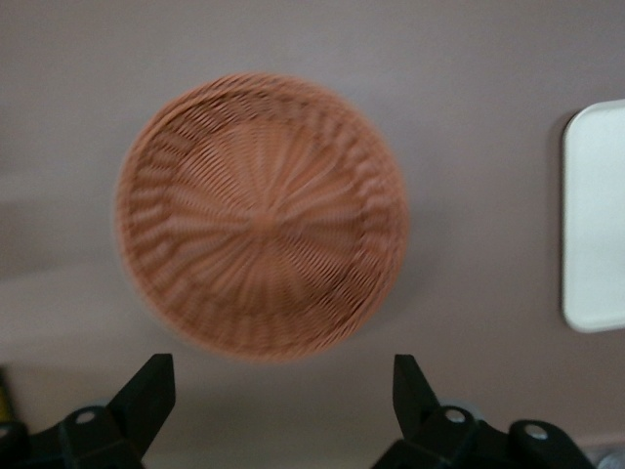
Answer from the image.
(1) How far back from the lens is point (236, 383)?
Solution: about 47.8 cm
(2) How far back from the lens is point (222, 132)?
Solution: about 40.1 cm
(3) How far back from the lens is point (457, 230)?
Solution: about 44.1 cm
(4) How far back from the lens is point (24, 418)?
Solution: about 48.2 cm
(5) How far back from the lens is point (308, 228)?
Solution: about 42.4 cm
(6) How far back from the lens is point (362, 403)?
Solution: about 48.8 cm
